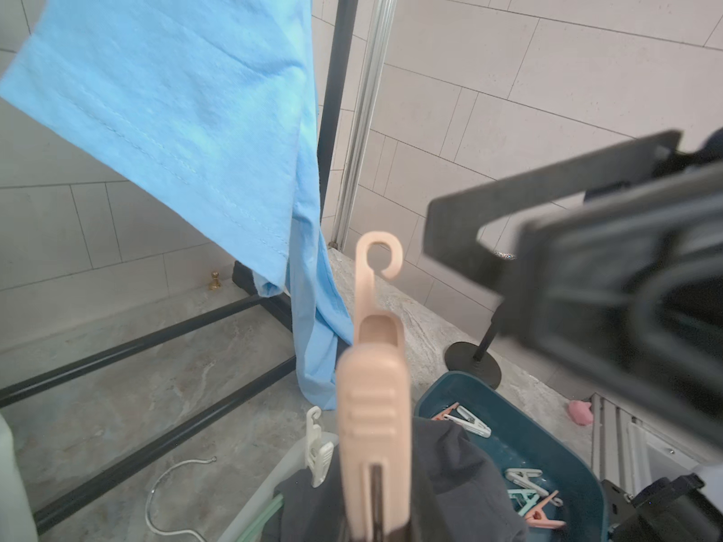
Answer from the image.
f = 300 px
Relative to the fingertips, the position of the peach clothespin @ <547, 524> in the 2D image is lower.
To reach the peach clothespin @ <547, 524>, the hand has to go right.
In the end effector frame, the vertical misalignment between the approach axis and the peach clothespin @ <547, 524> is 338 mm down.
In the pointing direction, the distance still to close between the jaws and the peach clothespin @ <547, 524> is 150 mm.
